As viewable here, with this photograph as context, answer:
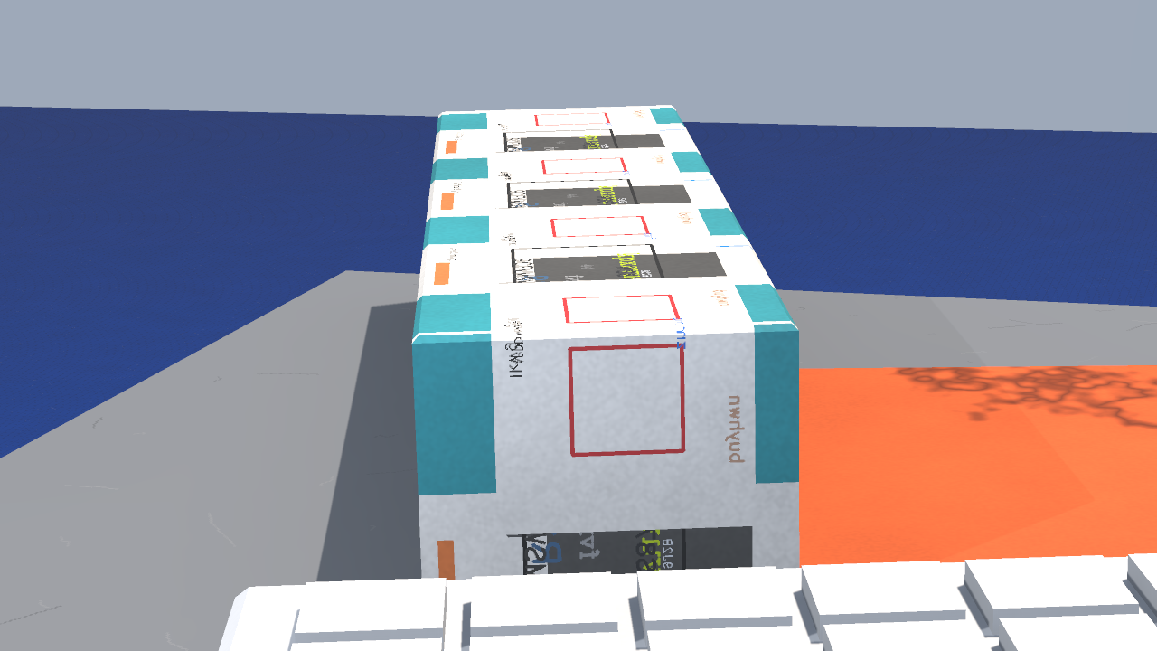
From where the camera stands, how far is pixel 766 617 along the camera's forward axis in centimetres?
25.4

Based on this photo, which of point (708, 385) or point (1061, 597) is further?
point (708, 385)

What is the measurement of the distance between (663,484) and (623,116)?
178mm

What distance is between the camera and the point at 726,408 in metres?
0.293

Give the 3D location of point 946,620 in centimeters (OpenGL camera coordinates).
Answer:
(4.0, -3.2, -25.1)

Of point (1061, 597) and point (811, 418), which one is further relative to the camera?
point (811, 418)

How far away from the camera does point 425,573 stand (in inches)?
11.67

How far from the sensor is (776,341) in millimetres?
291

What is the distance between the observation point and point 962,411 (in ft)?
1.276

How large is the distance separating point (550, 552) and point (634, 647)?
0.144 ft

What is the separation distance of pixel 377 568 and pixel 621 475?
0.151ft

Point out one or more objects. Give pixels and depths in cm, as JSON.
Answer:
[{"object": "box", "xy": [597, 355], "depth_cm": 29.1}]

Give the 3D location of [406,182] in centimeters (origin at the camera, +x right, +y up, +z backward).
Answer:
(-31.1, 25.9, -421.4)

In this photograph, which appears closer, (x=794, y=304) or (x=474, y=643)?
(x=474, y=643)

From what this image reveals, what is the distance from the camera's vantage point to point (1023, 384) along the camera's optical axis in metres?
0.404

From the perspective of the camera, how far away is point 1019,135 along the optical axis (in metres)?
4.558

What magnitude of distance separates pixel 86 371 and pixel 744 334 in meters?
2.734

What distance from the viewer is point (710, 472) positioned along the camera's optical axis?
29.5 centimetres
